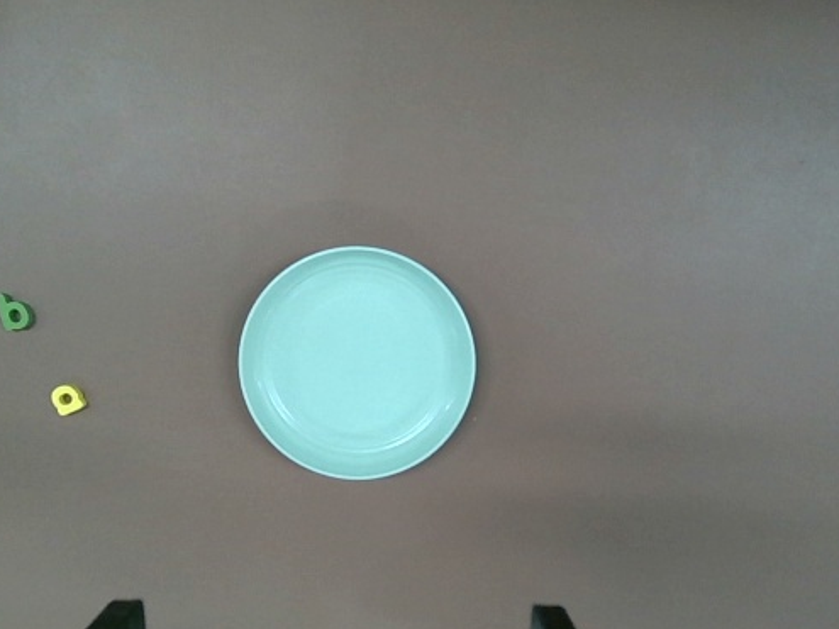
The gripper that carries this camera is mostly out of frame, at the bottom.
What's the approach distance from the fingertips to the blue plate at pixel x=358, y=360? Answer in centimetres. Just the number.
41.5
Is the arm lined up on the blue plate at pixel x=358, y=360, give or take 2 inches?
Yes.
